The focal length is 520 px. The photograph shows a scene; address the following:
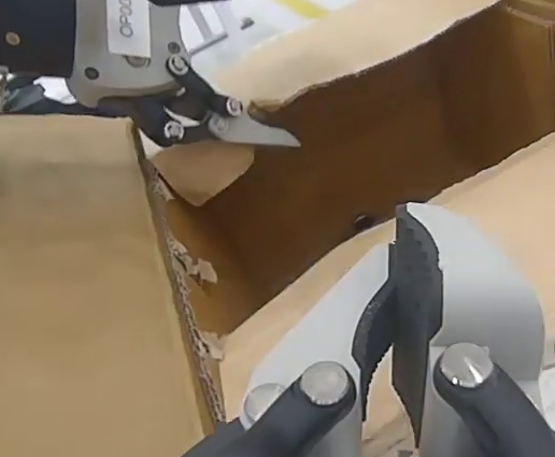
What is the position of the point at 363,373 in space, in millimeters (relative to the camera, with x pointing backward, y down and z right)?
(-92, 27, 15)

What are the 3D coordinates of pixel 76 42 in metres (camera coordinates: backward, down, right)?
(-0.261, -0.083, -0.090)

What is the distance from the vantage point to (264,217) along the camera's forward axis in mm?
380

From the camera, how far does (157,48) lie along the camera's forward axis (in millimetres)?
273

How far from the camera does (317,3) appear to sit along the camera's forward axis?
104.35 inches

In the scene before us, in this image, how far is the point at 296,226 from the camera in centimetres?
38.7

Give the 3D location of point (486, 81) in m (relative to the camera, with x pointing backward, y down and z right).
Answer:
(-0.337, -0.101, 0.140)

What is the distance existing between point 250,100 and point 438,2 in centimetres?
13.3

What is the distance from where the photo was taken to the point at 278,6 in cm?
282.8

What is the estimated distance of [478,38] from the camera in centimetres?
32.9

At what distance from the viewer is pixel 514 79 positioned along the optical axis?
0.31m

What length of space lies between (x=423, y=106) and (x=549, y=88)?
0.10 m

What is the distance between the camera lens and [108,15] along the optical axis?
0.26 meters

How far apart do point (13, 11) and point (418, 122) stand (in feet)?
0.81

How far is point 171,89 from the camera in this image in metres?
0.28
